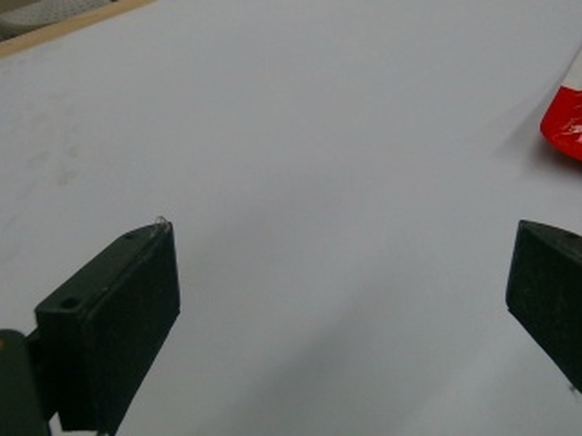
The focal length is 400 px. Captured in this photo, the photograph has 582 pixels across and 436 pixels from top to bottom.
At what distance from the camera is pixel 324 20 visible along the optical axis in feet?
1.030

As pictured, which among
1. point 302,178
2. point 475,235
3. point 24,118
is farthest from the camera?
point 24,118

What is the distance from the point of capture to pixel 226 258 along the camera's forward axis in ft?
0.608

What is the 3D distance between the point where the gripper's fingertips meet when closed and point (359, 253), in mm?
69

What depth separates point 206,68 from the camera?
28.8cm

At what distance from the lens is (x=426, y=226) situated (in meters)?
0.184

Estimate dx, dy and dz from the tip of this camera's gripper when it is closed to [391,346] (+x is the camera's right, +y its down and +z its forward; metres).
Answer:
(0.027, 0.042, 0.039)

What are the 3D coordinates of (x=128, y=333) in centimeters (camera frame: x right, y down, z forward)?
(-3.1, 2.2, 7.4)

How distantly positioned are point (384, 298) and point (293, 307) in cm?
3.8

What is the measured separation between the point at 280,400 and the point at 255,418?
11mm

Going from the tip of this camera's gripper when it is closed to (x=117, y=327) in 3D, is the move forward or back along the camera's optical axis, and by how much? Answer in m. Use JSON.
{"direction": "back", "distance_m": 0.043}

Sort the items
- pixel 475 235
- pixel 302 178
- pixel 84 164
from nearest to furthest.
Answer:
pixel 475 235
pixel 302 178
pixel 84 164

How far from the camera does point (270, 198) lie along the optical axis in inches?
8.07

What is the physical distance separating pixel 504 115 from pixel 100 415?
24.1 cm

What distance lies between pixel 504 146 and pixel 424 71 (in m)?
0.081

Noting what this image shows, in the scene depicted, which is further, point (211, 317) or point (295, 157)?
point (295, 157)

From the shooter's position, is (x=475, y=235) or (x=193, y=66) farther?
(x=193, y=66)

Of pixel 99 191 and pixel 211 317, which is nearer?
pixel 211 317

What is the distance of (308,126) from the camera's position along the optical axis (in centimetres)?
23.7

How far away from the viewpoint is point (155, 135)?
247 millimetres

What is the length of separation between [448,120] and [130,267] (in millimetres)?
205

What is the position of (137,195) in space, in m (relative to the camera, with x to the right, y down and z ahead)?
(-0.084, -0.012, 0.217)

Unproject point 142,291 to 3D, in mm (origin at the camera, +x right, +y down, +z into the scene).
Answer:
(-30, 15, 80)

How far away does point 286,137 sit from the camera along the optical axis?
23.3cm

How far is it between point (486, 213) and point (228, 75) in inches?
7.64

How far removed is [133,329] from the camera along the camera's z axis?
7.7cm

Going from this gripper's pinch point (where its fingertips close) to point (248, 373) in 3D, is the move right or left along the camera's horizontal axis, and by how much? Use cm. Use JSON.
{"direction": "left", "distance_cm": 2.9}
